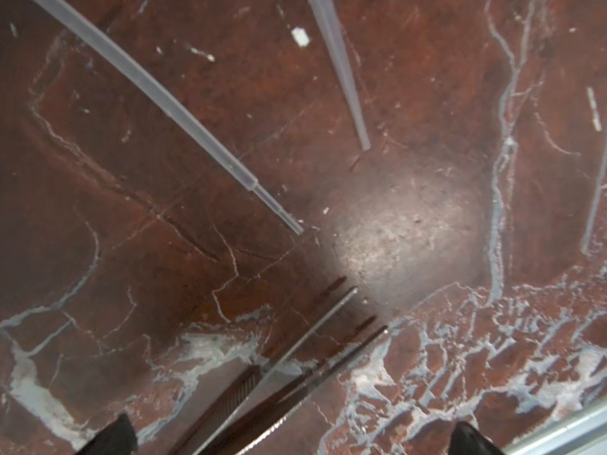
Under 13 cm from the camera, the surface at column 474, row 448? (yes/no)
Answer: yes
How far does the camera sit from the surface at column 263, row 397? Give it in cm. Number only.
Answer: 12.3
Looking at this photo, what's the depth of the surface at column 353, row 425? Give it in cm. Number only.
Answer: 13.4
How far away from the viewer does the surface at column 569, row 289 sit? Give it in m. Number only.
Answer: 0.140
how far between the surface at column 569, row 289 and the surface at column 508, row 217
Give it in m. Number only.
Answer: 0.044
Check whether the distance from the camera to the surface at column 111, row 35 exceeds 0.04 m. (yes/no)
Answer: yes
